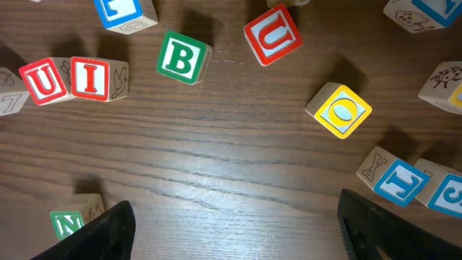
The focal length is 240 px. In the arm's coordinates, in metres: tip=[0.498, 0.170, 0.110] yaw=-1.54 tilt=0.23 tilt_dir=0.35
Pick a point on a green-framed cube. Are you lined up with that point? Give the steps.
Green-framed cube: at (183, 61)
Going straight down, the gripper lands at: (239, 141)
Offset right in the image ≈ -0.038 m
Offset up in the image ≈ 0.066 m
Image right, in the arm's axes = (cos(yaw), sin(yaw)) = (cos(-1.54), sin(-1.54)) = (0.031, -1.000)
Image up, in the arm's axes = (-sin(yaw), cos(yaw)) = (1.000, 0.031)
Move = offset right × image right + offset up × image up = -0.038 × (0.031, -1.000) + 0.066 × (1.000, 0.031) = (0.065, 0.040) m
New position = tip + move = (0.498, 0.170) + (0.065, 0.040) = (0.563, 0.210) m
Length of the move = √(0.065² + 0.040²) = 0.076 m
Lined up (within 0.02 m)? 0.076 ≥ 0.02, so no
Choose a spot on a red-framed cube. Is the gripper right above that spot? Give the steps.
Red-framed cube: at (99, 74)
Going straight down, the gripper lands at: (239, 141)
Offset right in the image ≈ -0.100 m
Offset up in the image ≈ 0.056 m
Image right, in the arm's axes = (cos(yaw), sin(yaw)) = (cos(-1.54), sin(-1.54)) = (0.031, -1.000)
Image up, in the arm's axes = (-sin(yaw), cos(yaw)) = (1.000, 0.031)
Move = offset right × image right + offset up × image up = -0.100 × (0.031, -1.000) + 0.056 × (1.000, 0.031) = (0.053, 0.102) m
New position = tip + move = (0.498, 0.170) + (0.053, 0.102) = (0.551, 0.272) m
Length of the move = √(0.053² + 0.102²) = 0.115 m
Lined up (within 0.02 m)? 0.115 ≥ 0.02, so no
